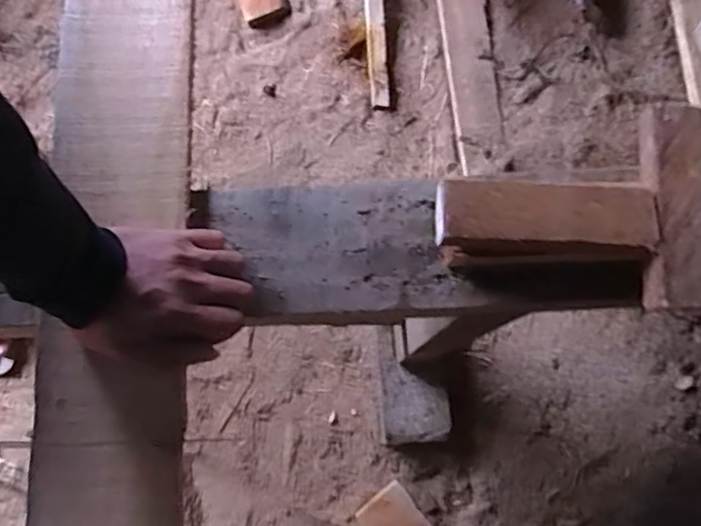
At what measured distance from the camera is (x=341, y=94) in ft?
4.181

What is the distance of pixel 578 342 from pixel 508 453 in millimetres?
248

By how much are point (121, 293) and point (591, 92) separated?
3.932 feet

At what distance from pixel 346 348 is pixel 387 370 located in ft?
0.350

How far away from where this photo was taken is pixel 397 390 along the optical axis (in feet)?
3.595

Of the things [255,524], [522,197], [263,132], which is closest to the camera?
[522,197]

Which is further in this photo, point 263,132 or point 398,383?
point 263,132

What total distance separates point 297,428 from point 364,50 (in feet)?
2.610

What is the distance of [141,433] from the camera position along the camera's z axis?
16.30 inches

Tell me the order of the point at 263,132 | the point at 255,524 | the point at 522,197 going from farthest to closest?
the point at 263,132 → the point at 255,524 → the point at 522,197

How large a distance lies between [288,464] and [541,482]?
0.459 metres

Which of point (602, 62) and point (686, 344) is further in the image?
point (602, 62)

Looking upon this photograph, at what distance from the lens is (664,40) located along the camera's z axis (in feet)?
4.416

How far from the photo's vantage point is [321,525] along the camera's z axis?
1101mm

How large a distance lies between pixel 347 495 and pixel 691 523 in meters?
0.591

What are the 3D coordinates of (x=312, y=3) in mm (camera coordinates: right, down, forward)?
(-87, -579, 1349)

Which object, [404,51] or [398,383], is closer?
[398,383]

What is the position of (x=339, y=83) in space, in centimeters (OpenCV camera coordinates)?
(-2.5, -38.0, 128.3)

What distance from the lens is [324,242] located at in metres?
0.472

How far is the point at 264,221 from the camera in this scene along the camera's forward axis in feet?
1.555

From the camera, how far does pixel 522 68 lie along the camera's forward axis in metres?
1.307

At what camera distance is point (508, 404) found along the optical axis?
3.770 ft

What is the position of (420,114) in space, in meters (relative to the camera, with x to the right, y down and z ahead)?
(0.147, -0.314, 1.289)
